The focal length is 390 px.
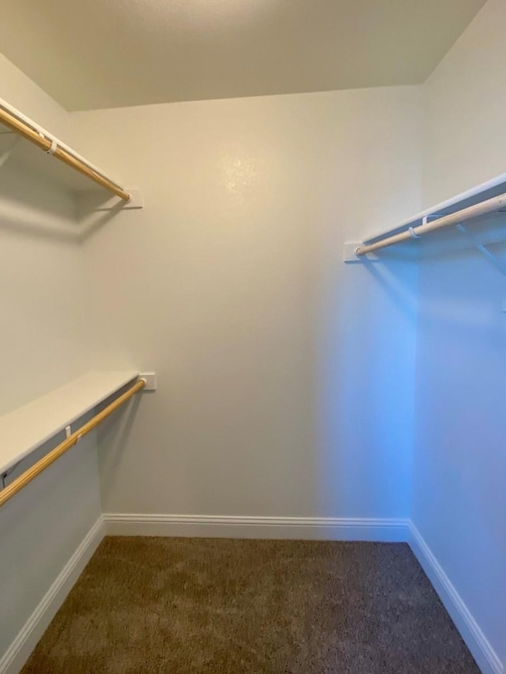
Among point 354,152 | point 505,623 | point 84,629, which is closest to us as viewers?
point 505,623

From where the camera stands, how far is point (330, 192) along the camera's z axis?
5.99 ft

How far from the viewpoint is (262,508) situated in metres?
2.05

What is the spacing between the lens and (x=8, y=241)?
135 cm

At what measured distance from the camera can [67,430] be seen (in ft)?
4.43

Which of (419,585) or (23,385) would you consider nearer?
(23,385)

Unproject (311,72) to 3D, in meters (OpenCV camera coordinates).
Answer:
(0.24, -1.09, 1.60)

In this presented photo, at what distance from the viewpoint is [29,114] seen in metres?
1.50

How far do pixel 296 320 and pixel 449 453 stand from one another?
0.85 m

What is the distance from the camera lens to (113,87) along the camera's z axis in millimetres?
1605

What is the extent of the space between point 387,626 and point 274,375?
1090 mm

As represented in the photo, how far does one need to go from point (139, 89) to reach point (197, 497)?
1.96 metres

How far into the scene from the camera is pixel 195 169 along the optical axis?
5.96 ft

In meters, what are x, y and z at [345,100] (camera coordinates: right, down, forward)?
(0.41, -1.07, 1.78)

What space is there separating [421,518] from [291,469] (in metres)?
0.64

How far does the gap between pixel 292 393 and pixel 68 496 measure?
115 cm

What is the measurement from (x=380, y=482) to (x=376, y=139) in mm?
1652

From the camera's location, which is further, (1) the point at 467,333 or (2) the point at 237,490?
(2) the point at 237,490

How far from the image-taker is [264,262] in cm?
186

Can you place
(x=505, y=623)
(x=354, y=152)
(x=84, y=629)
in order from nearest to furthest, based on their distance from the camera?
(x=505, y=623) → (x=84, y=629) → (x=354, y=152)

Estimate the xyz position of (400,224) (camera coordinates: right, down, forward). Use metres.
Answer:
(0.51, -0.40, 1.39)

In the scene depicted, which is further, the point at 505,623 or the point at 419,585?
the point at 419,585

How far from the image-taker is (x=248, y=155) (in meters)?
1.80
